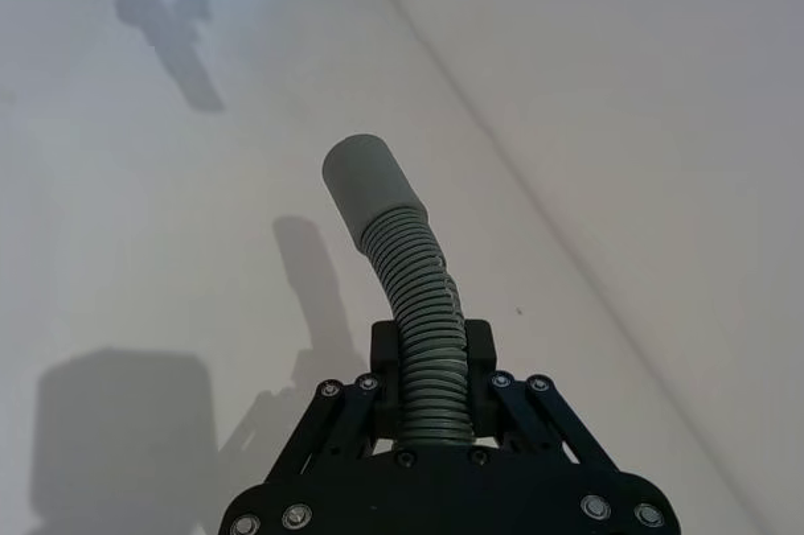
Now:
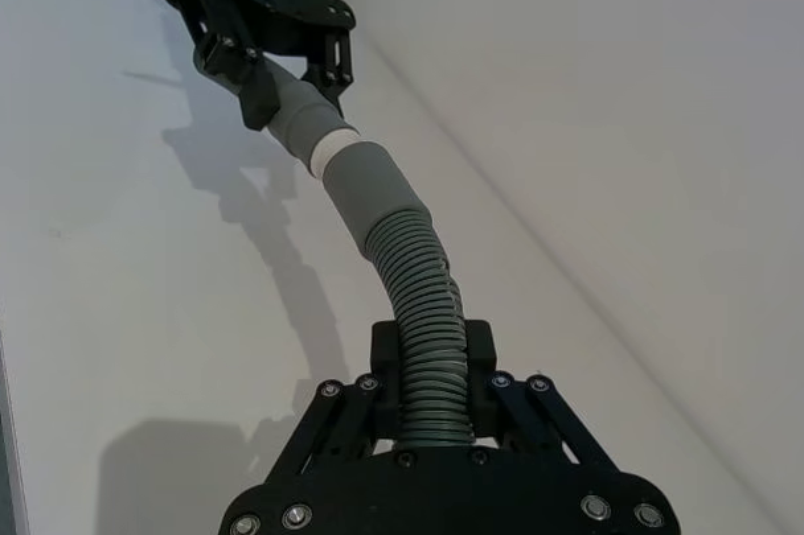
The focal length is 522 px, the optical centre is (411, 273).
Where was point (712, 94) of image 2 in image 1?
[729, 42]
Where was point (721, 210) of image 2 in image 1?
[721, 165]
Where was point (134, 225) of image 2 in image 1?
[109, 102]
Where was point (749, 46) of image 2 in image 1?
out of view
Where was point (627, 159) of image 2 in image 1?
[632, 105]
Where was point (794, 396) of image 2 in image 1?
[767, 356]
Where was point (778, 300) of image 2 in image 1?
[765, 260]
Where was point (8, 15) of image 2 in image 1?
out of view
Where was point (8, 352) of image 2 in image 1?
out of view
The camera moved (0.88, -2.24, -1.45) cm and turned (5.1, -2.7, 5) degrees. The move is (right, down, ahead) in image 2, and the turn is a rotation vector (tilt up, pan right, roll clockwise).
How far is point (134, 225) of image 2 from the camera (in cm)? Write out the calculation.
Match in image 1: (109, 102)
Lens distortion: small
Without the rotation = (109, 102) rotated by (-5.1, 2.7, -5) degrees = (136, 180)
Disparity in y = 180 - 225 = -45 px
Pixels from centre = 180 - 273 = -93 px
Depth = (focal length * move down - pixels from centre * move ahead) / disparity = (522 * (-2.24) - (-93) * (-1.45)) / (-45) = (-1169.28 - 134.85) / (-45) = -1304.13 / (-45) = 29.0 cm
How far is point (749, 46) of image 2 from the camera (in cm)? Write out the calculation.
Match in image 1: out of view, so can't triangulate
Depth by eye: about 42.6 cm
